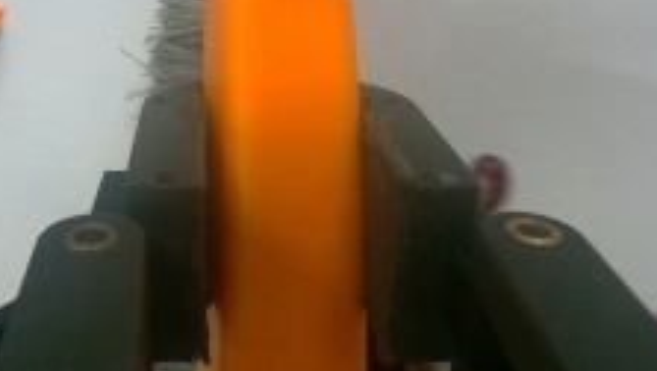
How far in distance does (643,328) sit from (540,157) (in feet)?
0.258

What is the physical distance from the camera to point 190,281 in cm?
7.5

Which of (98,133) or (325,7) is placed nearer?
(325,7)

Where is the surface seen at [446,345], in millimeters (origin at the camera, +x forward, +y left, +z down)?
(85, -14, 20)

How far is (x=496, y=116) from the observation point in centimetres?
14.2

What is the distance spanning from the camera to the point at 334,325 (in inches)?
3.51

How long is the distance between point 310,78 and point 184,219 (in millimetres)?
25

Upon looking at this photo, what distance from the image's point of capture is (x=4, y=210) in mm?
166

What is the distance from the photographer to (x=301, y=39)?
82 mm

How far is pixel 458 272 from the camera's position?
0.081 metres

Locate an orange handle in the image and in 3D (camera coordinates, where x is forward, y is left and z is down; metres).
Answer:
(287,13), at (0.080, 0.005, -0.022)

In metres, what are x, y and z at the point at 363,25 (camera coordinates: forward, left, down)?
(0.153, -0.008, -0.038)

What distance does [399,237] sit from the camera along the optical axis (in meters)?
0.079

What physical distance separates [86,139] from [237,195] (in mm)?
96

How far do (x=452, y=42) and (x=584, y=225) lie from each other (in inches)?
1.86

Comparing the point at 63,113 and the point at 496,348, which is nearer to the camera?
the point at 496,348

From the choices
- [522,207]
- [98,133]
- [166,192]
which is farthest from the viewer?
[98,133]

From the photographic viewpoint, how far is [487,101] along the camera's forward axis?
14.3cm
